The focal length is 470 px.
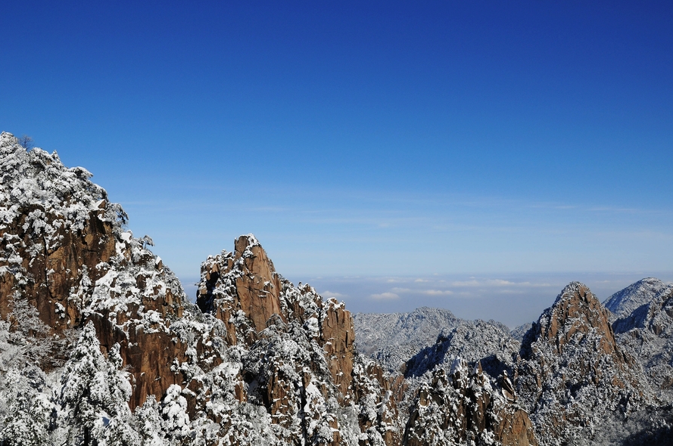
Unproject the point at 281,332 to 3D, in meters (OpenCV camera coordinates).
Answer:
(-9.23, 18.43, 79.78)

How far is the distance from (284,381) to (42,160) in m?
43.5

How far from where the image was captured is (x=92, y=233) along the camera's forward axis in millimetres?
57286

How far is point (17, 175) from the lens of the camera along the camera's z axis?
55.3 metres

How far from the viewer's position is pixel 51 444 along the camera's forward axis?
30789mm

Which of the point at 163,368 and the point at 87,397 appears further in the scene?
the point at 163,368

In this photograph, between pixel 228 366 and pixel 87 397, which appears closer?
pixel 87 397

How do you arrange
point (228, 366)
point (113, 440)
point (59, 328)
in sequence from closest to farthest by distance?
1. point (113, 440)
2. point (59, 328)
3. point (228, 366)

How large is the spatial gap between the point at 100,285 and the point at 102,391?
2601 centimetres

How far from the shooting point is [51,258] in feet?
179

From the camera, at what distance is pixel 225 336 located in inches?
2895

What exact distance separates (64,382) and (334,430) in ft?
144

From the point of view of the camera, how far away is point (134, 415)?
50283 mm

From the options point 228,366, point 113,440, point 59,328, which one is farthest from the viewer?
point 228,366

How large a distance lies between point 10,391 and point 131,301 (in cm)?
2499

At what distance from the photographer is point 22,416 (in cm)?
2924

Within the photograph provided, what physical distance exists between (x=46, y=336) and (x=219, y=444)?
23473 mm

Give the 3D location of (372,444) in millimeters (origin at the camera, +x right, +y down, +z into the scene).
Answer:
(5782, 36452, 77743)

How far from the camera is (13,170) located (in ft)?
182

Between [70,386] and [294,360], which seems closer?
[70,386]

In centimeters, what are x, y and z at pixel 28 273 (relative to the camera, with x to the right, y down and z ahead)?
(-3450, 563, 5298)

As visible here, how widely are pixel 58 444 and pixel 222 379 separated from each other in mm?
29252

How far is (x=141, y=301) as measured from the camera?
188 ft
